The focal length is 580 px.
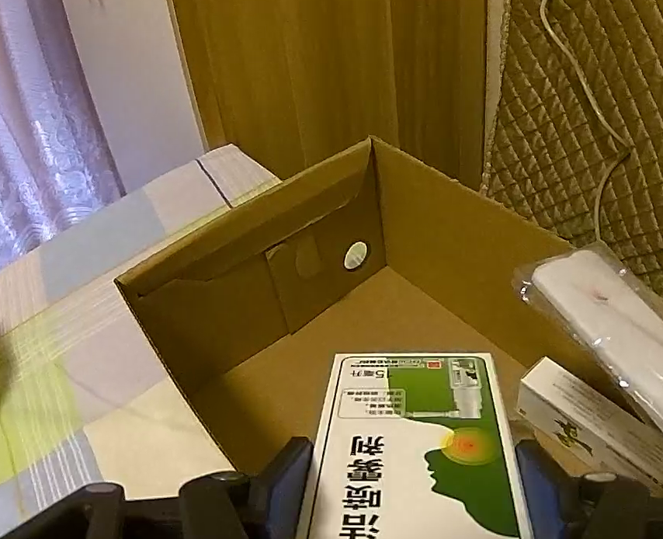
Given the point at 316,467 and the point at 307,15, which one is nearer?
the point at 316,467

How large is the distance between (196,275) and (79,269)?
26.2 cm

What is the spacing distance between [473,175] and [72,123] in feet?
3.265

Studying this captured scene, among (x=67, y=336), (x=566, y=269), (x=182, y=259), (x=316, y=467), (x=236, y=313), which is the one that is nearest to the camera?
(x=316, y=467)

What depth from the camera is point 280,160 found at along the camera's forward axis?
77.7 centimetres

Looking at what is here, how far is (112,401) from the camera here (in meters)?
0.439

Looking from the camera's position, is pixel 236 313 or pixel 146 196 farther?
pixel 146 196

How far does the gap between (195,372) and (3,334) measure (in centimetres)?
25.2

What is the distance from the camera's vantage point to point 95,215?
642 millimetres

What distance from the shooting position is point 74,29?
3.774 ft

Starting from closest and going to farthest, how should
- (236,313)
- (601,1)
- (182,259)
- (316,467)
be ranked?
(316,467)
(182,259)
(236,313)
(601,1)

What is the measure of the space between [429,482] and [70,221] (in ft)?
5.101

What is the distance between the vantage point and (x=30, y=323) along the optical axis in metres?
0.522

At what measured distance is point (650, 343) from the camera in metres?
0.190

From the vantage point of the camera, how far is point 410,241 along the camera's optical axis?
45.1 centimetres

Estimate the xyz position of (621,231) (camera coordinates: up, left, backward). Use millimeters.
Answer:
(57, -396, -728)

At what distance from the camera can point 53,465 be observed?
0.400 metres

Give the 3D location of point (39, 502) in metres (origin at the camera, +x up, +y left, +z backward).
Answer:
(-0.169, 0.229, -0.376)

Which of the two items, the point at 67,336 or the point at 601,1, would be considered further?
the point at 601,1

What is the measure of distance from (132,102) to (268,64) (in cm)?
38.8

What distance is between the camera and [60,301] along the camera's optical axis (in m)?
0.538

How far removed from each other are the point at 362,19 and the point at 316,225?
0.439 metres

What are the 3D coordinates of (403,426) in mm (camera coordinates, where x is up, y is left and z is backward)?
(-42, -19, -150)
